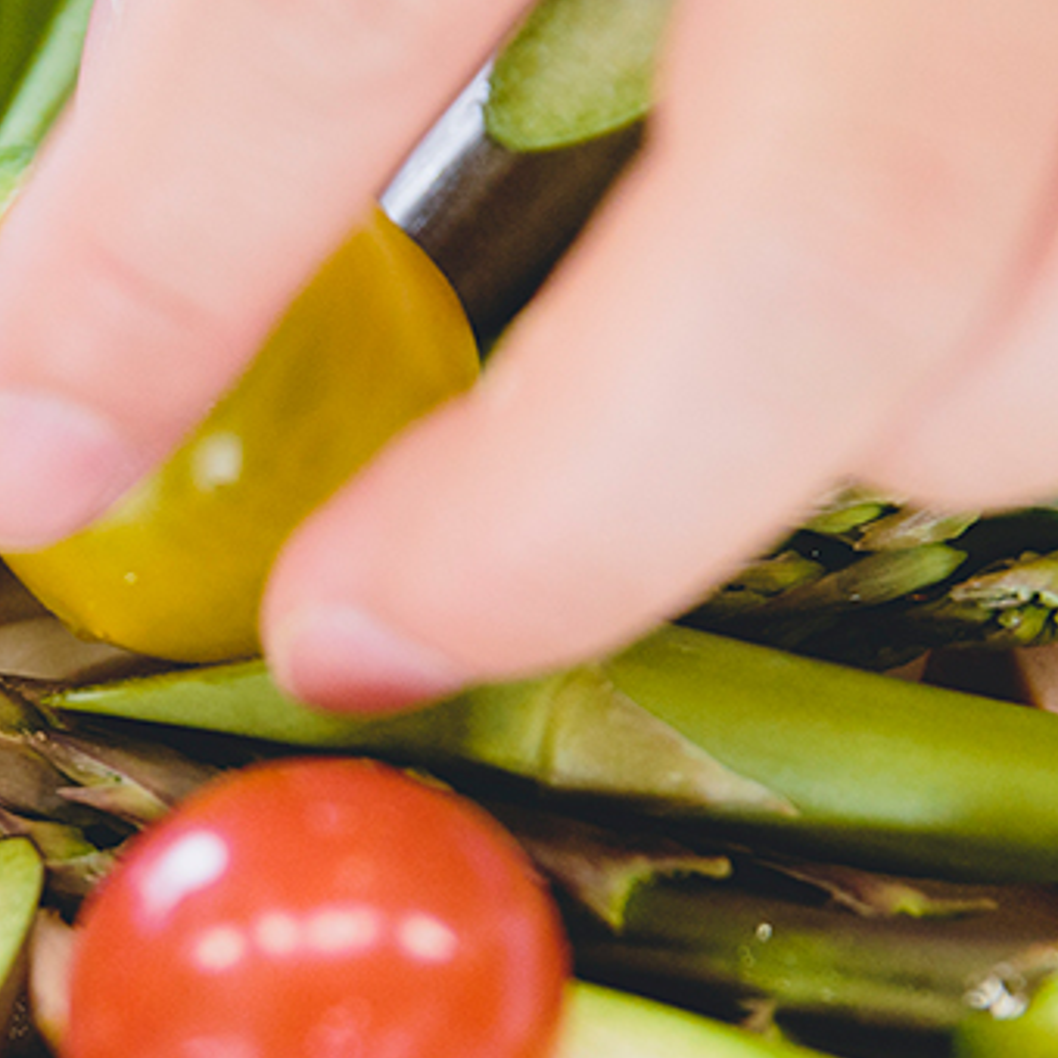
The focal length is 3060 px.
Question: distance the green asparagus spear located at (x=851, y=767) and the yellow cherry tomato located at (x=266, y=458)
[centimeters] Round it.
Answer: 4 centimeters

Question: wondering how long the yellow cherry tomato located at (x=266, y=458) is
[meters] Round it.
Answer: 0.03 meters

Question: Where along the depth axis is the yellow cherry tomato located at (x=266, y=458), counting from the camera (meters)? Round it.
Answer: 0.17 meters

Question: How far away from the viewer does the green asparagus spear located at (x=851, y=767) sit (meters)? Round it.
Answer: 0.17 meters

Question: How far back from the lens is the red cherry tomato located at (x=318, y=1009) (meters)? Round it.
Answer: 0.15 meters

